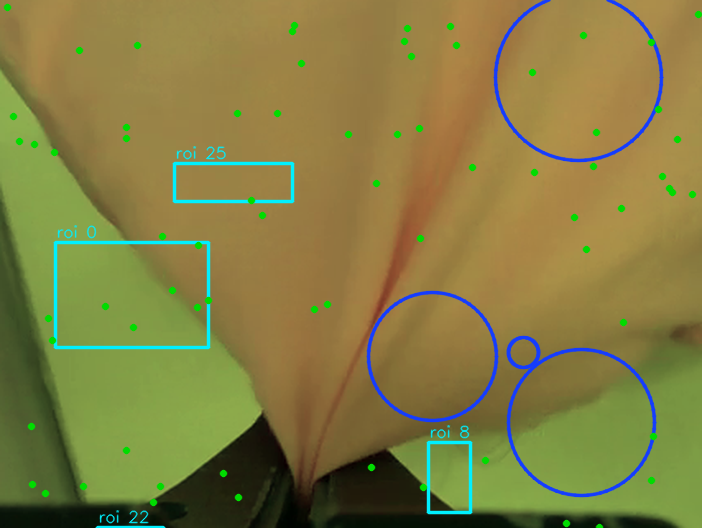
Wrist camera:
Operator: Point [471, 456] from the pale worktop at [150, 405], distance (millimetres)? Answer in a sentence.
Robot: That's roughly 222 mm.
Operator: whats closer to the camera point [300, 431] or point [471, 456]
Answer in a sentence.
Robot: The closer one is point [300, 431].
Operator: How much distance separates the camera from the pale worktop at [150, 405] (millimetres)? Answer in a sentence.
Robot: The depth is 439 mm.
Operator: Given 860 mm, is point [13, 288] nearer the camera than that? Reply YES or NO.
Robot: YES
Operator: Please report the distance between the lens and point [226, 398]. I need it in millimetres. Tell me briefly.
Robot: Roughly 438 mm from the viewpoint.
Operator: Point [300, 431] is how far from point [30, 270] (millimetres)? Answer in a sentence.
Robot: It comes to 422 mm.
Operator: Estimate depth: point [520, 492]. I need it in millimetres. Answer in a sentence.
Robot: It's about 420 mm away.
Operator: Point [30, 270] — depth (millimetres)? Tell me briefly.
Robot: Around 459 mm.
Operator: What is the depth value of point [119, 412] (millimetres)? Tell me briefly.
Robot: About 439 mm.
